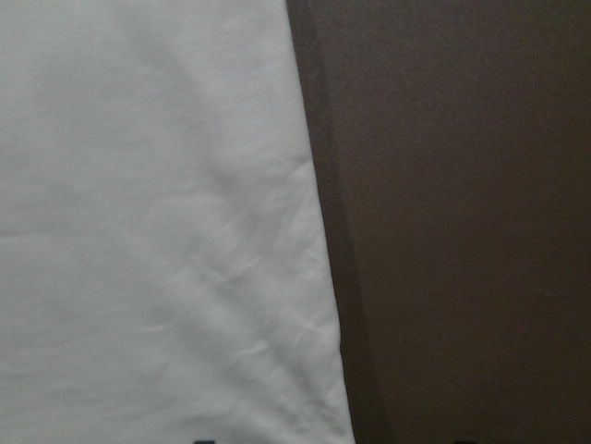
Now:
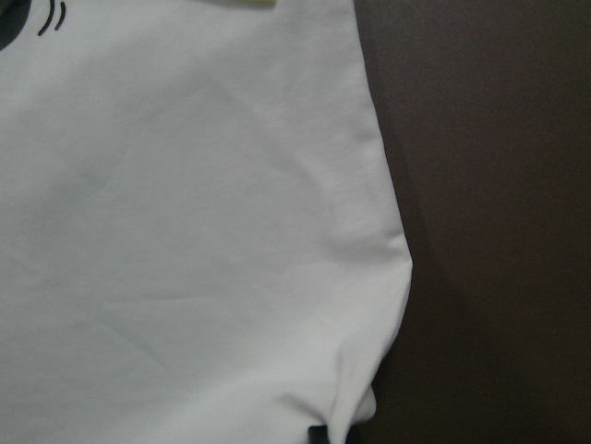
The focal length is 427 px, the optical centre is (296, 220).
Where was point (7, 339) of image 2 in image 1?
out of view
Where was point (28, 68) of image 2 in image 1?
out of view
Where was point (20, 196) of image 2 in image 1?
out of view
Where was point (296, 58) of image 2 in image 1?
out of view
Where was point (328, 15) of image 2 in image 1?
out of view
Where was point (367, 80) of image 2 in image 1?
out of view
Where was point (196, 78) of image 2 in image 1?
out of view
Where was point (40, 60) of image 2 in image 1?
out of view
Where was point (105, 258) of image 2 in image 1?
out of view
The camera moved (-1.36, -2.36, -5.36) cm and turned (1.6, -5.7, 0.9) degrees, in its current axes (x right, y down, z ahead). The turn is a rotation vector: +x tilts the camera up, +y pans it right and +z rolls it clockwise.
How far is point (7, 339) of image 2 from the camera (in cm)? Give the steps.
Match in image 1: out of view, so can't triangulate
Depth by eye: about 21.9 cm
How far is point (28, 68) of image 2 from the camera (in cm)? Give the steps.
Match in image 1: out of view, so can't triangulate
Depth by eye: about 21.6 cm
